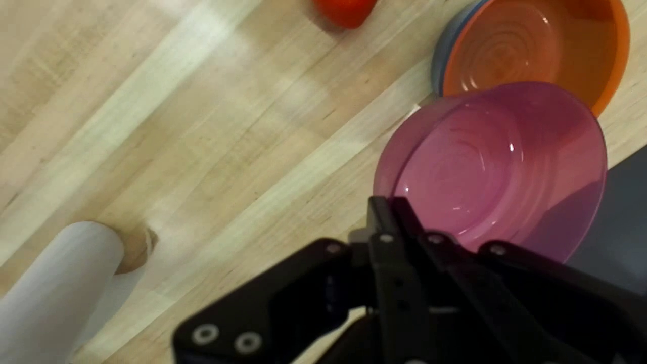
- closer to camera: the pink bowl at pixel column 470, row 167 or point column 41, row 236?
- the pink bowl at pixel column 470, row 167
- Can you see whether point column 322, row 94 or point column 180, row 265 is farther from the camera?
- point column 180, row 265
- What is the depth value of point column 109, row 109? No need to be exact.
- about 11in
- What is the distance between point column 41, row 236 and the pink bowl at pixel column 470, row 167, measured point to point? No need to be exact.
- about 13in
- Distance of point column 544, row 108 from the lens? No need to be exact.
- about 7in
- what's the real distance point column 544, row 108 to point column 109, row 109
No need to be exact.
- about 11in
